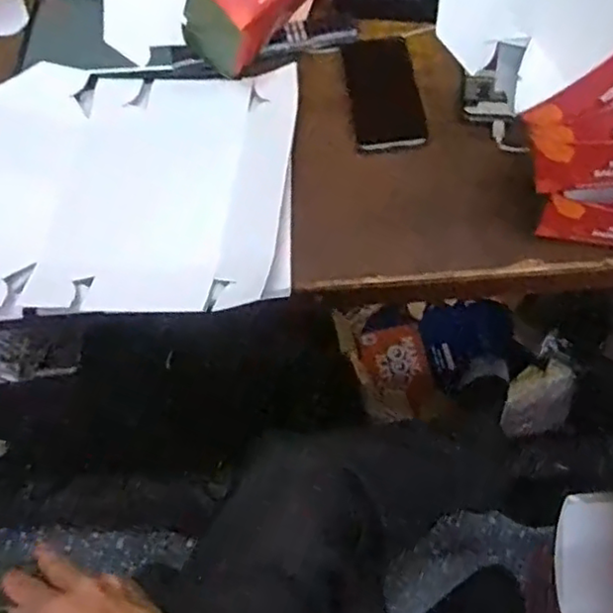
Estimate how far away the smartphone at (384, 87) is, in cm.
68.6
